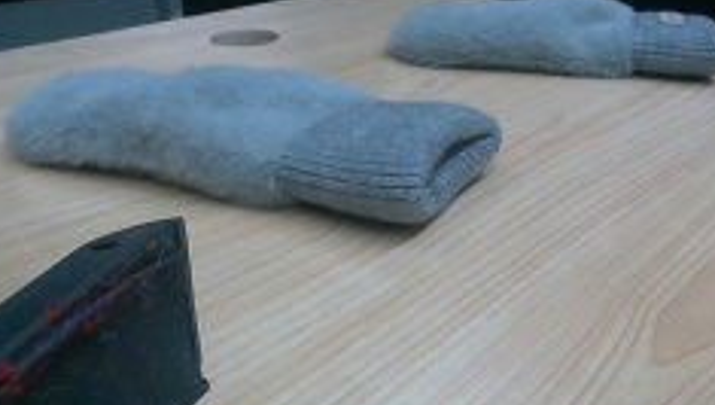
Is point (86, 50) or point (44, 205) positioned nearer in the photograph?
point (44, 205)

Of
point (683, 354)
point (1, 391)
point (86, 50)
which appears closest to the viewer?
point (1, 391)

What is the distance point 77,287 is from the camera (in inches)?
2.90

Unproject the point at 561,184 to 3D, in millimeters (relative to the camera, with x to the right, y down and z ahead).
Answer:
(92, -8, 289)

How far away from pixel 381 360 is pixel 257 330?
0.042 metres

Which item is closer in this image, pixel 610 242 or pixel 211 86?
pixel 610 242

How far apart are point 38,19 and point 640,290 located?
0.943m

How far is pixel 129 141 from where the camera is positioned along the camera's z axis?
29.9cm

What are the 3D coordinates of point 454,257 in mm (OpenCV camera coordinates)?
(36, 20, 240)

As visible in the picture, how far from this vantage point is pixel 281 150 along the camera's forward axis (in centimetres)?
27.1

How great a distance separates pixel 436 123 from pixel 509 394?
0.123 metres

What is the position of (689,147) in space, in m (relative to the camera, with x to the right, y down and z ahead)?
(0.169, -0.028, 0.317)

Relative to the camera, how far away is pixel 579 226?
25.5cm

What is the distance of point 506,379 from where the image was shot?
0.182 m

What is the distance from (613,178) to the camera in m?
0.291

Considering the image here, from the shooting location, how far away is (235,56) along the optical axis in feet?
1.560

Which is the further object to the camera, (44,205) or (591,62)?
(591,62)

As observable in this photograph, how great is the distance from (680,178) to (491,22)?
0.184 metres

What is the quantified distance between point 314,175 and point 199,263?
0.174ft

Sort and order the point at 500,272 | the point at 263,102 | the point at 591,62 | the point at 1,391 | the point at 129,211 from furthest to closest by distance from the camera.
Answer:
the point at 591,62 > the point at 263,102 > the point at 129,211 > the point at 500,272 > the point at 1,391

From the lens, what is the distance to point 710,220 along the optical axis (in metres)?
0.255

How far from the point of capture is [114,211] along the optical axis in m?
0.282
